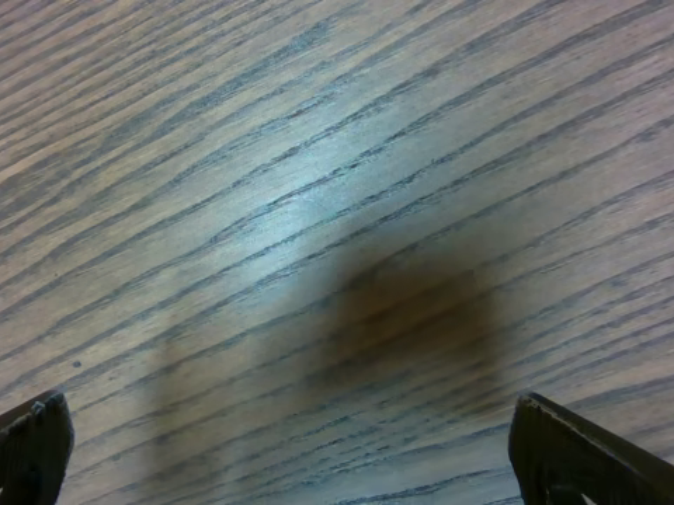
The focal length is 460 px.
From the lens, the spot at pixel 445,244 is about 5 in away.
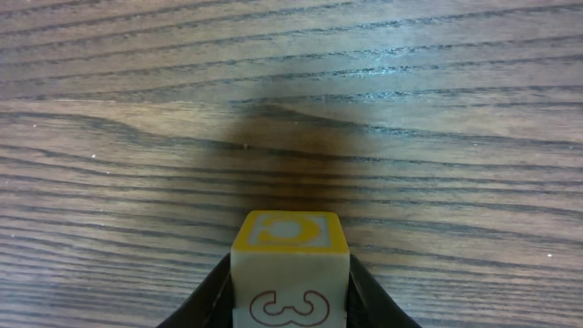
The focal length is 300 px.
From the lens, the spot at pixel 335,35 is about 4 in away.
